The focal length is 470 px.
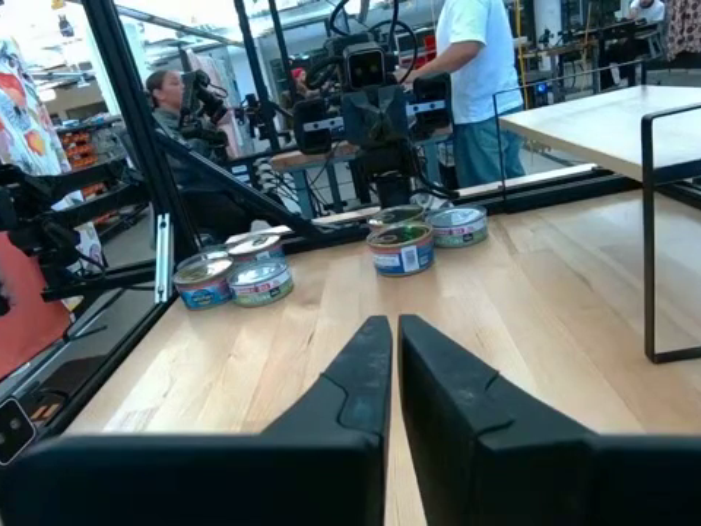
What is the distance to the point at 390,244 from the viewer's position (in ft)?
1.813

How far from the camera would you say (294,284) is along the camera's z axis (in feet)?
2.009

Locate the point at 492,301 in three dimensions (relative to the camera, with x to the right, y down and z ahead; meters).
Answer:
(0.139, 0.038, 0.465)

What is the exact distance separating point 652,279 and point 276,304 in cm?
38.1

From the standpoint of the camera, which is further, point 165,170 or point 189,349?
point 165,170

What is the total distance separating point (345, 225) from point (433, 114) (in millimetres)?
234

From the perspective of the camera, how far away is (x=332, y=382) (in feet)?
0.237

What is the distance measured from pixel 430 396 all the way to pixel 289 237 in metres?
0.687

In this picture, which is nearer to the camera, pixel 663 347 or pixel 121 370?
pixel 663 347

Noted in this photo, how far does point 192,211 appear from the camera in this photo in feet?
2.508

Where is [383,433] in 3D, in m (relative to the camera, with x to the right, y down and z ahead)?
(0.004, 0.023, 0.063)

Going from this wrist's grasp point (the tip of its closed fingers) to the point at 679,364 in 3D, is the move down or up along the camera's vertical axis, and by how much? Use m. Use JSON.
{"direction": "down", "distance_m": 0.052}

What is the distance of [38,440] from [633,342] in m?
0.502

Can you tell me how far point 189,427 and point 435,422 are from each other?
360mm

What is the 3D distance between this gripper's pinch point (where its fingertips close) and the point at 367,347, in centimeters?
2.4

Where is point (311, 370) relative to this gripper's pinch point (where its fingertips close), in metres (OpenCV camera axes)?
(-0.043, 0.077, 0.312)

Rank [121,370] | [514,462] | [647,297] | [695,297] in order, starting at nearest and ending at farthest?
[514,462] → [647,297] → [695,297] → [121,370]

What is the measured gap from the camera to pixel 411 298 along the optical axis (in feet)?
1.668

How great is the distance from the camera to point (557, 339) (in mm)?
388

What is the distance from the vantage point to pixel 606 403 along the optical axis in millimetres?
314

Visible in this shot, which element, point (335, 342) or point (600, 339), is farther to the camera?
point (335, 342)

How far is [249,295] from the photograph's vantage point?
0.577 metres

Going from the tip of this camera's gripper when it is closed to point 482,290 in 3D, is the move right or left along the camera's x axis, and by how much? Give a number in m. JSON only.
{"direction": "right", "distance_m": 0.127}

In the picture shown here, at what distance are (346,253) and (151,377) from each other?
1.012 feet

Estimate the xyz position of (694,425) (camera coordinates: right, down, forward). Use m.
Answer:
(0.204, 0.097, 0.283)

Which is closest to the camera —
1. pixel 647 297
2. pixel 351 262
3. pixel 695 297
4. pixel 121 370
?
pixel 647 297

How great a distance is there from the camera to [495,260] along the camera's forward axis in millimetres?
548
